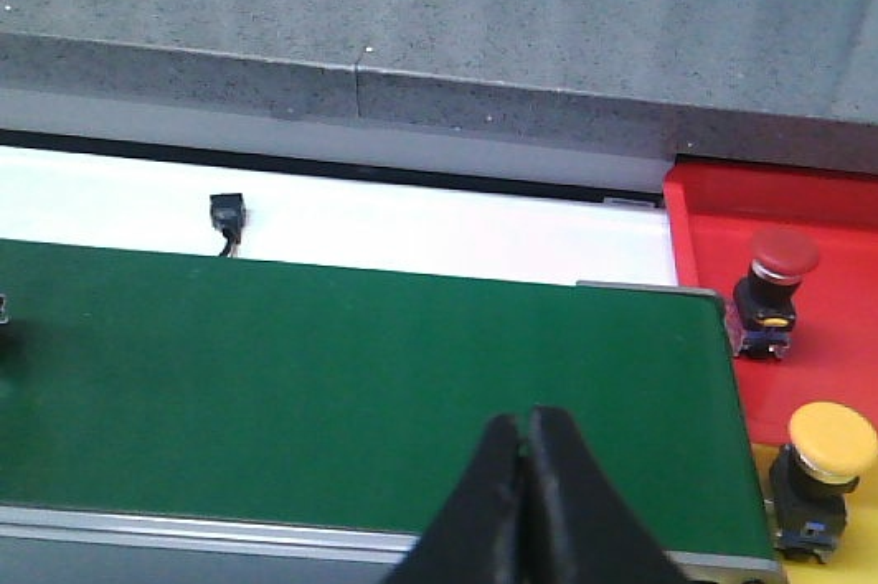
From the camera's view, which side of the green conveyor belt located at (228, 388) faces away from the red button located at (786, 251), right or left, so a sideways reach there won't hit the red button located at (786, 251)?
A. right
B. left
B. left

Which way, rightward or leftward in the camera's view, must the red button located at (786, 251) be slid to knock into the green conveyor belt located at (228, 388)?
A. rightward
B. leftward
B. leftward

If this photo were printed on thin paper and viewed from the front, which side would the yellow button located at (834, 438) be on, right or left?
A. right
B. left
A. right

